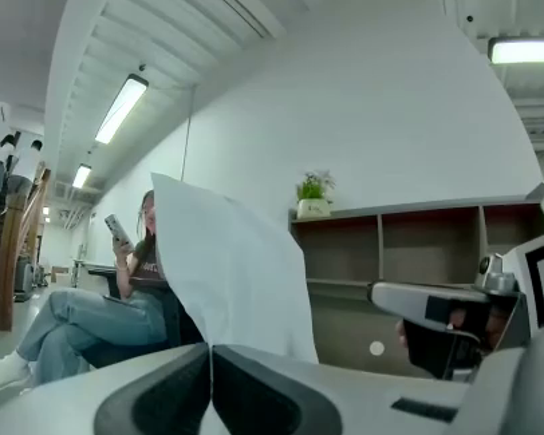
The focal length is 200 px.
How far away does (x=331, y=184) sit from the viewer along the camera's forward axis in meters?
0.811

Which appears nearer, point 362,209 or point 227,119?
point 362,209

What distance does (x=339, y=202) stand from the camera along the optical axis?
869 mm

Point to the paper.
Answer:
[239, 269]

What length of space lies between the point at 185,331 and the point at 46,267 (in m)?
4.502

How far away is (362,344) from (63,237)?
5189mm

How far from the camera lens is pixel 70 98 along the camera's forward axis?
152.0 centimetres

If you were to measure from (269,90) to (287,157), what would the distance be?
582 millimetres

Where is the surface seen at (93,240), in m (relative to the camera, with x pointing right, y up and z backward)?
(-3.618, -0.363, -3.069)

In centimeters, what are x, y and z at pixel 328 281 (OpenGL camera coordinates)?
(19.6, -20.8, -66.9)

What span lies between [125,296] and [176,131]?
1.795 metres

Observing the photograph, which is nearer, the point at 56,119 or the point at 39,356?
the point at 39,356

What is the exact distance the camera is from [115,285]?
2.681 feet

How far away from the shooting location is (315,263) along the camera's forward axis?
0.834 m

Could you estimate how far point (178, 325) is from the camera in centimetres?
58.6

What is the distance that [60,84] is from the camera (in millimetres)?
1164

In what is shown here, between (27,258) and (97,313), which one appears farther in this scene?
(27,258)

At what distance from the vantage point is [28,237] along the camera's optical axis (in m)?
1.789
